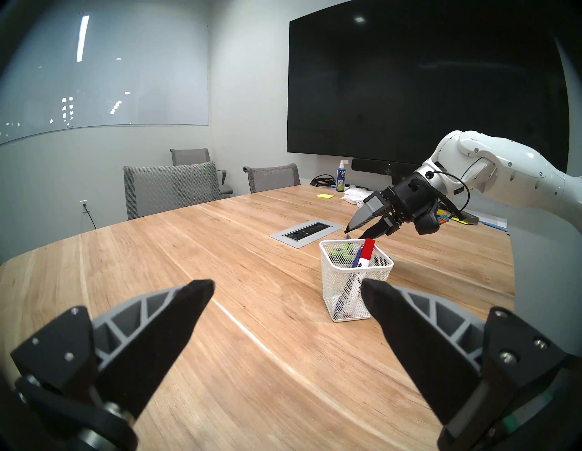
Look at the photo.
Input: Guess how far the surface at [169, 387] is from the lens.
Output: 23.2cm
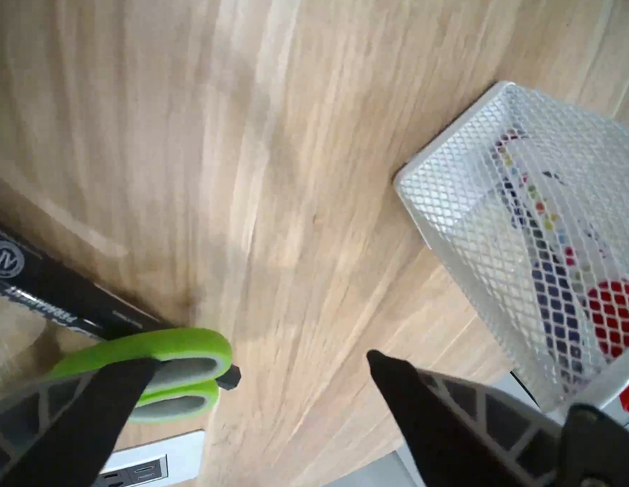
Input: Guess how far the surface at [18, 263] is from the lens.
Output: 8.1cm
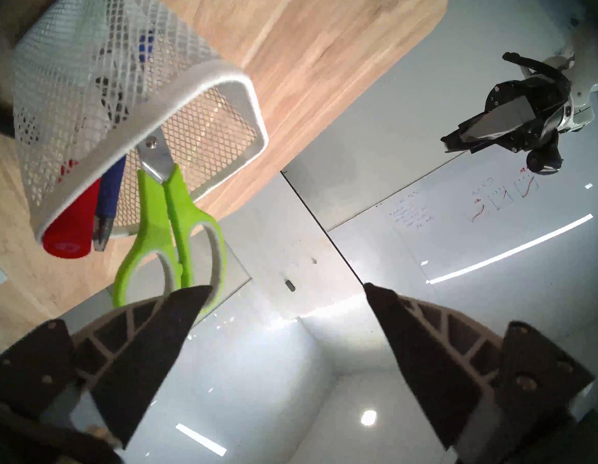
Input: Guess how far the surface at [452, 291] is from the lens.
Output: 206.9cm
